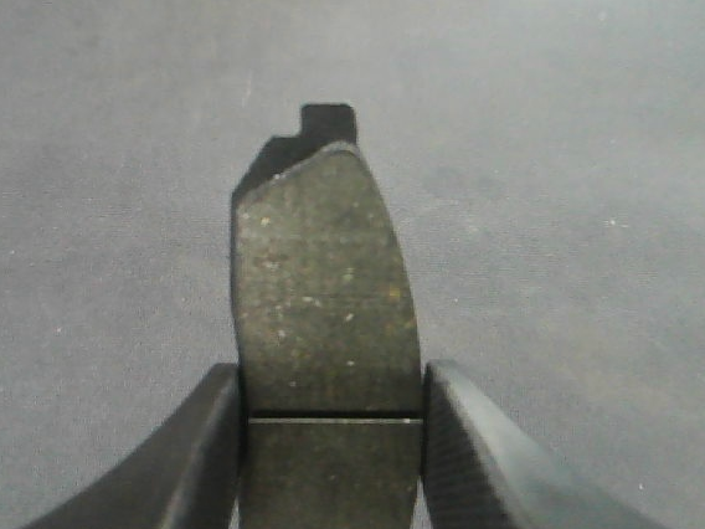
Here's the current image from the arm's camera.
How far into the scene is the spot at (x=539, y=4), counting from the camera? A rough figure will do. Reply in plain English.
The depth is 0.77 m.
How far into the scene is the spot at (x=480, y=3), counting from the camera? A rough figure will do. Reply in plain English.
The depth is 0.75 m.
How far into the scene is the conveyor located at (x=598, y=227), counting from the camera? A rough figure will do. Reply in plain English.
The depth is 0.49 m.
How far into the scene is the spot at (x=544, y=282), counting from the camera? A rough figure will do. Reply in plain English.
The depth is 0.45 m.
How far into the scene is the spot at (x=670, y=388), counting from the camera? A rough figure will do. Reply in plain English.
The depth is 0.40 m.
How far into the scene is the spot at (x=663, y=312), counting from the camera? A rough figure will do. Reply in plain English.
The depth is 0.44 m.
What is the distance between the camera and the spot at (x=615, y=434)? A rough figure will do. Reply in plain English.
I'd estimate 0.37 m.
